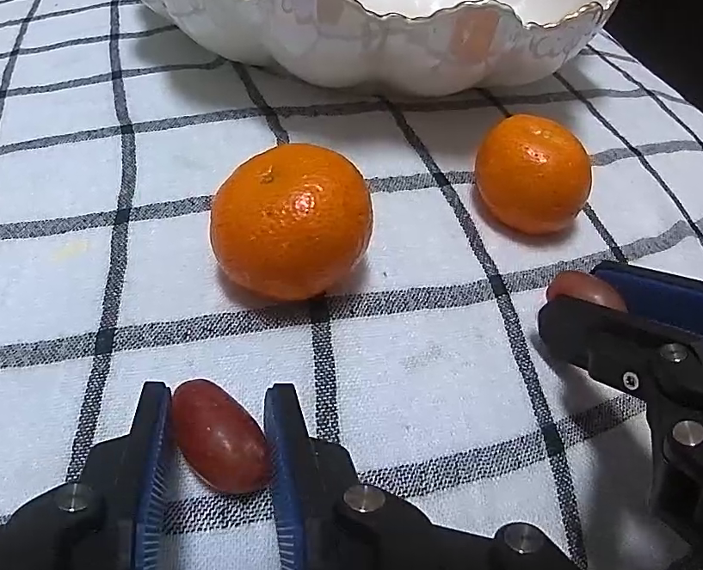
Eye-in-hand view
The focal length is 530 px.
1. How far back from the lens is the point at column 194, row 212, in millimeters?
Roughly 174 millimeters.
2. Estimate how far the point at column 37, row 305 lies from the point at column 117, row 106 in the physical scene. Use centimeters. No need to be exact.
Roughly 11 centimeters.
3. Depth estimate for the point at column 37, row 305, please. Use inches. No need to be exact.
Roughly 5 inches.
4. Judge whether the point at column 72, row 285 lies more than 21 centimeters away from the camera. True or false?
False.
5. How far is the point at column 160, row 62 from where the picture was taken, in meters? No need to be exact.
Roughly 0.24 meters.
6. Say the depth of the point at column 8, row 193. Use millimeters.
Roughly 167 millimeters.
